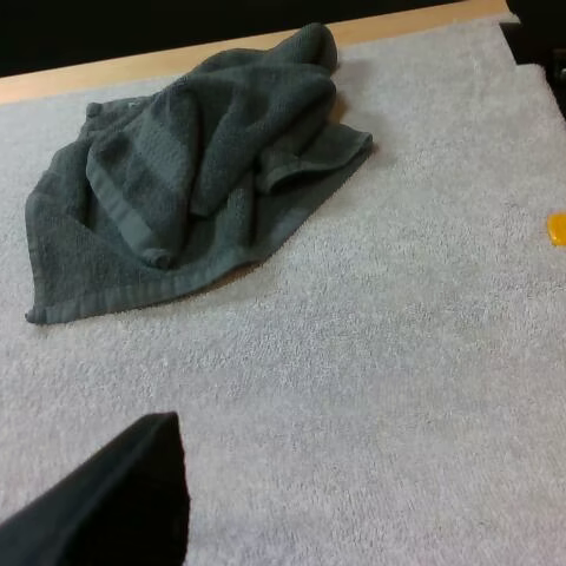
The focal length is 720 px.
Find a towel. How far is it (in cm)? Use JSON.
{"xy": [181, 183], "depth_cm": 48.0}
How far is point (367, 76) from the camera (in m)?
0.614
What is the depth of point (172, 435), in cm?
10.6
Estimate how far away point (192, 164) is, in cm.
48.4
